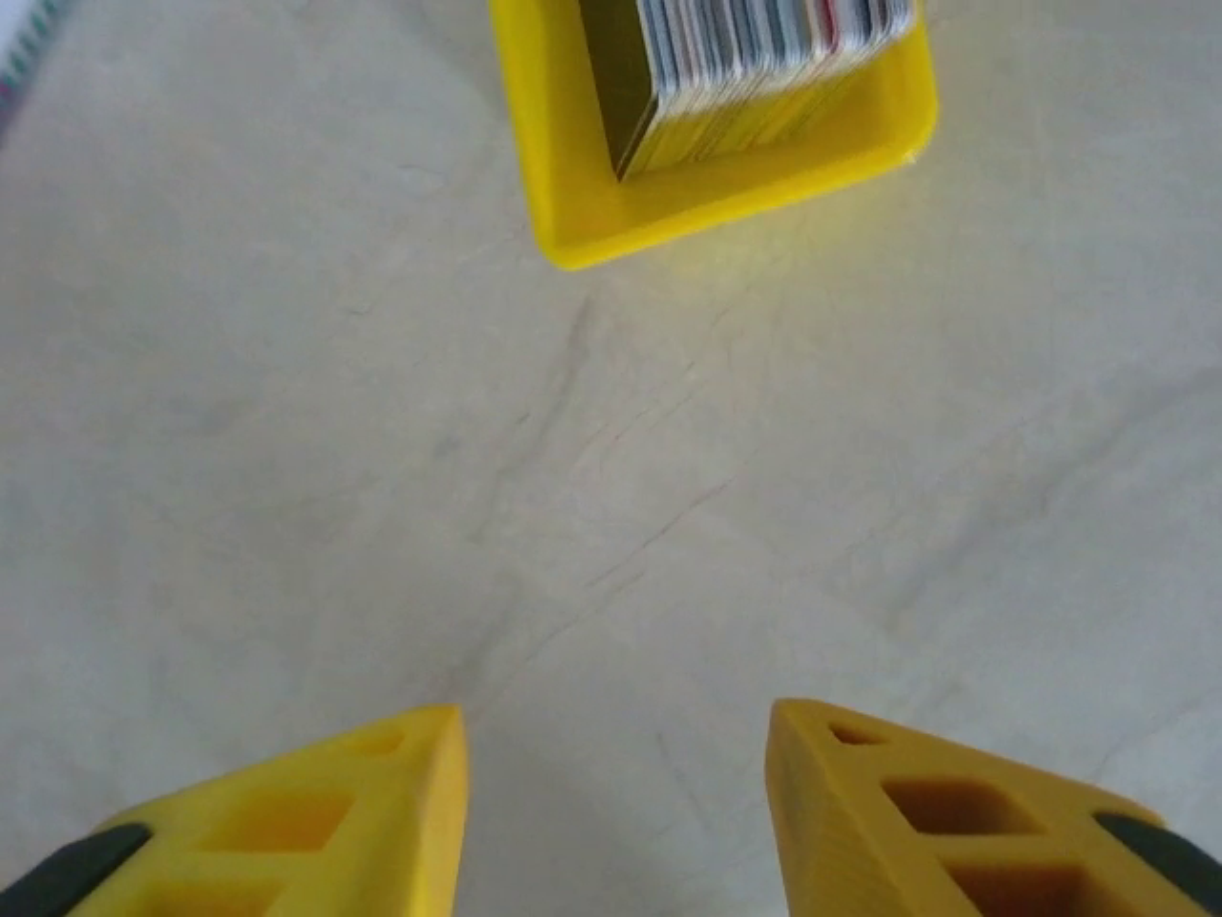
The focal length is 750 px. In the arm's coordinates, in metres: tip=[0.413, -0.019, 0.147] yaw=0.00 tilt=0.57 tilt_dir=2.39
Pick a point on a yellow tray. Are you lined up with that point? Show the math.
Yellow tray: at (592, 218)
Going straight down, the gripper lands at: (810, 551)
Error right in the image ≈ -0.052 m
Error up in the image ≈ 0.091 m
Image right, in the arm's axes = (cos(yaw), sin(yaw)) = (cos(0.00), sin(0.00)) = (1.000, 0.000)
Image up, in the arm's axes = (-sin(yaw), cos(yaw)) = (0.000, 1.000)
Move = error right * image right + error up * image up = -0.052 * (1.000, 0.000) + 0.091 * (0.000, 1.000) = (-0.052, 0.091) m
Target = tip + move = (0.413, -0.019) + (-0.052, 0.091) = (0.361, 0.072) m
Distance to move = sqrt((-0.052)^2 + 0.091^2) = 0.105 m
Lined up (within 0.02 m)? 0.105 >= 0.02, so no
